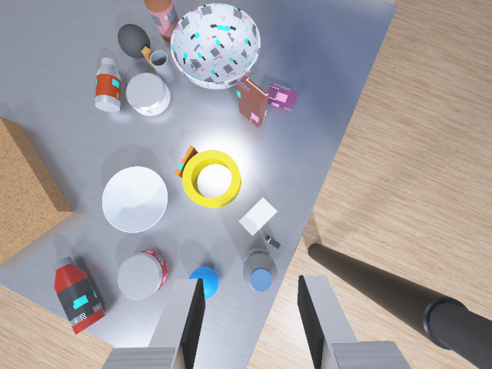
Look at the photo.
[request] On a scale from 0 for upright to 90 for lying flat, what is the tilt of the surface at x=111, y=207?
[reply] 24°.
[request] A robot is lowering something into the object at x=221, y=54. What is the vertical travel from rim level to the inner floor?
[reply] 0.06 meters.
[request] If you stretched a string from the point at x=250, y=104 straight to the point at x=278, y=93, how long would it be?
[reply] 0.09 meters.
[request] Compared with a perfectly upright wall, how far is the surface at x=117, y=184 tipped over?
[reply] 24°.
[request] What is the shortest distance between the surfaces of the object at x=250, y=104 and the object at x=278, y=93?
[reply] 0.03 meters.
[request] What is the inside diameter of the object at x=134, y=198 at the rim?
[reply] 0.12 meters.
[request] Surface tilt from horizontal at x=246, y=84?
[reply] 1°.
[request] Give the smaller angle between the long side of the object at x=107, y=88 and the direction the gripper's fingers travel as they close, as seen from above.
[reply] 89°.
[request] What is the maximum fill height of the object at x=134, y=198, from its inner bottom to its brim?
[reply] 0.04 meters.
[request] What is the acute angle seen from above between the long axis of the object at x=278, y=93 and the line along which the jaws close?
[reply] 23°.
